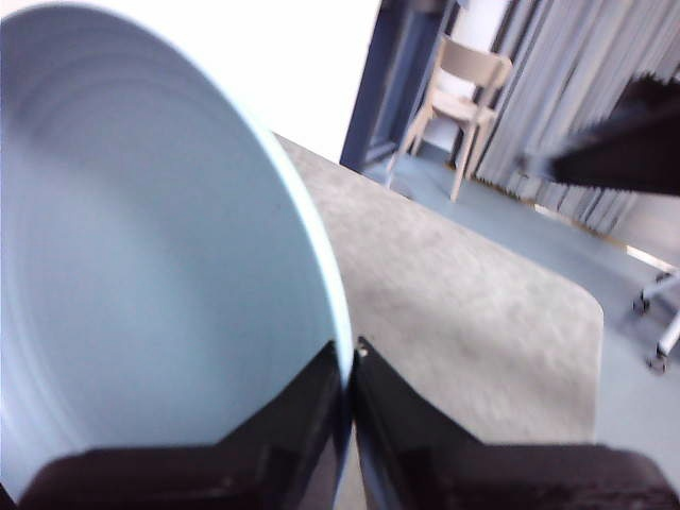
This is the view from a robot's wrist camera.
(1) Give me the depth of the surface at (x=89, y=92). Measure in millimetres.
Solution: The surface at (x=89, y=92) sits about 154 mm away.
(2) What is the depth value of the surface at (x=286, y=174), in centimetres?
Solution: Close to 11.2 cm.
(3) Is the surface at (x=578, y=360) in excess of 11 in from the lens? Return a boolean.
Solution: True
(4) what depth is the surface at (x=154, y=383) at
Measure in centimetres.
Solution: It's about 17.6 cm away.
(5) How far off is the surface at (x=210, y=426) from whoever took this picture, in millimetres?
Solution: 167 mm or so.
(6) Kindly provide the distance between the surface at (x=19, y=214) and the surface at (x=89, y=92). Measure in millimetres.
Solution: Close to 61 mm.
